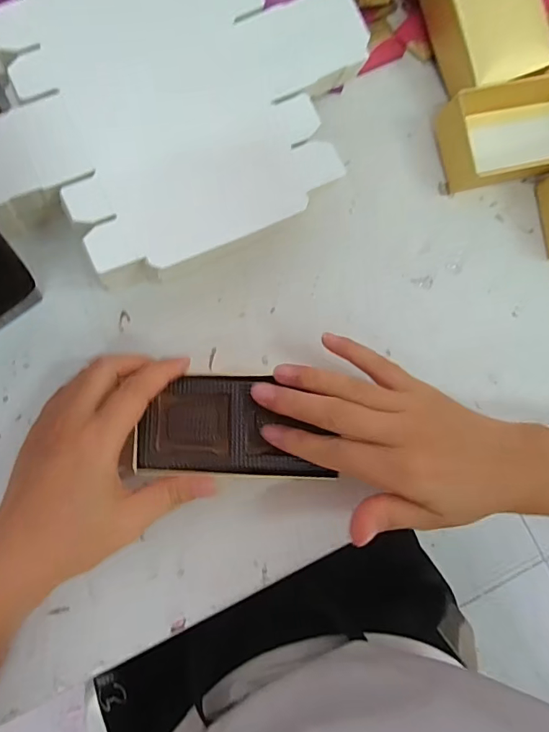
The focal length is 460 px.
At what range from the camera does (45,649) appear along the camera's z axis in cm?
24.7

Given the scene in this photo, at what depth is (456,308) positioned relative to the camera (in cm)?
33.3

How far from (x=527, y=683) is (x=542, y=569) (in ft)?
0.746

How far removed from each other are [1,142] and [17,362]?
5.04 inches

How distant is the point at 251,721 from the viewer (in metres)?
0.303

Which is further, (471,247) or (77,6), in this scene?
(471,247)

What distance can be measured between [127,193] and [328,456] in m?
0.185

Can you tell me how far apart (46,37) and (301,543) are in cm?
33.8

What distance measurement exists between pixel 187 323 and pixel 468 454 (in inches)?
6.87

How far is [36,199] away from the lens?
25.2 cm

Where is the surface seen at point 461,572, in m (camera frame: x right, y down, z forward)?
(0.378, 0.433, 1.054)

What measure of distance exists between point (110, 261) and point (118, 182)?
0.049m

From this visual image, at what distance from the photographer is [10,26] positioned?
0.248 m

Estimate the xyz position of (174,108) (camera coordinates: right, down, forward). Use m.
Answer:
(-0.062, -0.154, 0.268)

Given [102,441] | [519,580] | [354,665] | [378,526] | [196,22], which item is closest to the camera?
[102,441]

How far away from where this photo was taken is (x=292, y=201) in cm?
27.5

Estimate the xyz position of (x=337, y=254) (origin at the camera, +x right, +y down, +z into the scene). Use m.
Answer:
(0.038, -0.075, 0.318)

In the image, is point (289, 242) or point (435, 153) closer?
point (289, 242)

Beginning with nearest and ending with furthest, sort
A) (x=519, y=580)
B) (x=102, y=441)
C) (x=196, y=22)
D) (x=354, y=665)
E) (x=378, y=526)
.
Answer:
(x=102, y=441) < (x=378, y=526) < (x=196, y=22) < (x=354, y=665) < (x=519, y=580)

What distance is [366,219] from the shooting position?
32.6cm

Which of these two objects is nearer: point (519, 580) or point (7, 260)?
point (7, 260)

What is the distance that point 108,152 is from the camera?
0.840ft

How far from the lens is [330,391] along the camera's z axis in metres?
0.254
